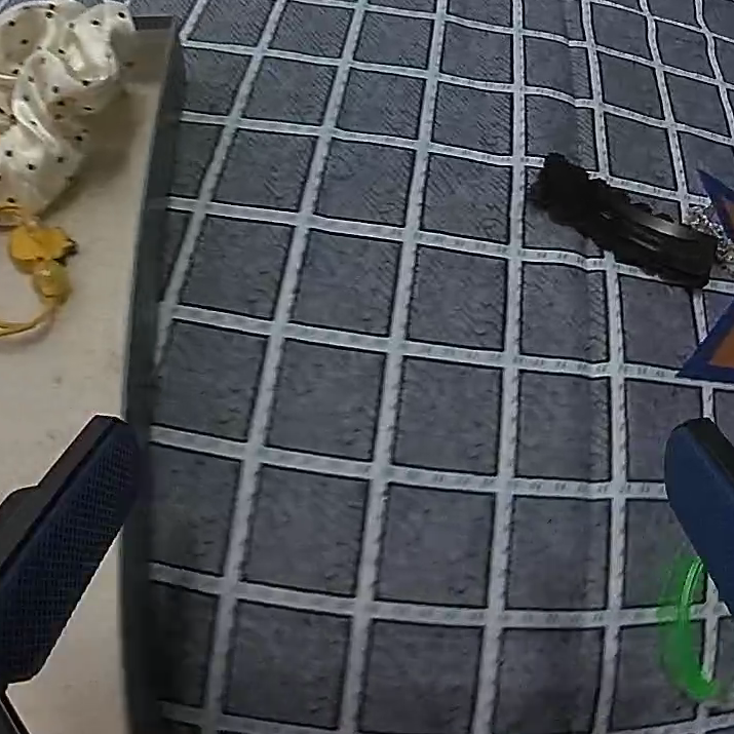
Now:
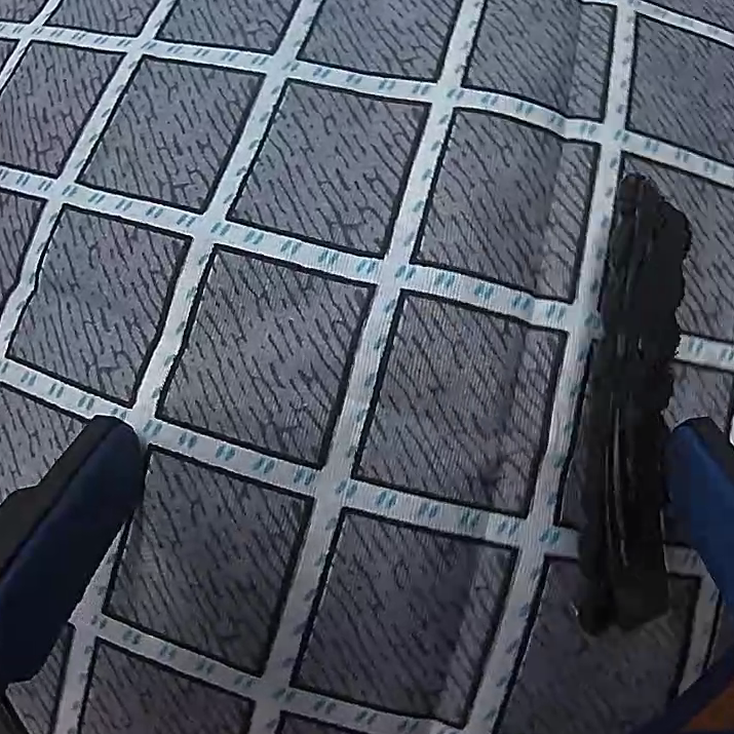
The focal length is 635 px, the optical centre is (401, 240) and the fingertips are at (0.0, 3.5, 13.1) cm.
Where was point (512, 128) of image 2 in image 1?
[554, 102]
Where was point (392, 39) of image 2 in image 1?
[484, 64]
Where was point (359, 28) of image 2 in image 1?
[466, 58]
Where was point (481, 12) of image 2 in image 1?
[524, 52]
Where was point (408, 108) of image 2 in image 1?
[501, 94]
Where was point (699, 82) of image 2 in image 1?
[633, 81]
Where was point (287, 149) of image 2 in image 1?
[449, 112]
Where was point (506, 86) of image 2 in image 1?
[546, 84]
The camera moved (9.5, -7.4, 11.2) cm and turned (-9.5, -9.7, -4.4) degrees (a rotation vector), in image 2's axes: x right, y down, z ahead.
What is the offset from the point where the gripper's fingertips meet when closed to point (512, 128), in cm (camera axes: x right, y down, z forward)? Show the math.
In image 1: (554, 102)
Lens distortion: small
Corrected for the turn = (554, 102) rotated by (9.5, 9.7, 4.4) degrees = (702, -8)
Disparity in x = 702 - 512 = 190 px
Pixels from centre = 702 - 401 = 301 px
Depth = (focal length · move right - pixels from centre · move ahead) / disparity = (635 · 9.5 - 301 · 11.2) / 190 = (6032.5 - 3371.2) / 190 = 2661.3 / 190 = 14.0 cm
Right of the camera = (x - centre x) · depth / focal length = (512 - 401) · 14.0 / 635 = 2.4 cm
Down from the camera = (y - centre y) · depth / focal length = (128 - 240) · 14.0 / 635 = -2.5 cm
From the fingertips = (right, down, depth) - fingertips = (2.4, -2.5, 14.0) - (0.0, 3.5, 13.1) = (2.4, -6.0, 0.9) cm
Between the fingers? no
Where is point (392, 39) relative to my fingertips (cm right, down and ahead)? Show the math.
In image 1: (484, 64)
Lens distortion: small
Corrected for the turn = (484, 64) rotated by (9.5, 9.7, 4.4) degrees = (626, -54)
Disparity in x = 626 - 392 = 234 px
Pixels from centre = 626 - 401 = 225 px
Depth = (focal length · move right - pixels from centre · move ahead) / disparity = (635 · 9.5 - 225 · 11.2) / 234 = (6032.5 - 2520) / 234 = 3512.5 / 234 = 15.0 cm
Right of the camera ≈ -0.2 cm
Down from the camera ≈ -4.9 cm
From the fingertips = (right, down, depth) - fingertips = (-0.2, -4.9, 15.0) - (0.0, 3.5, 13.1) = (-0.2, -8.4, 1.9) cm
Between the fingers? no
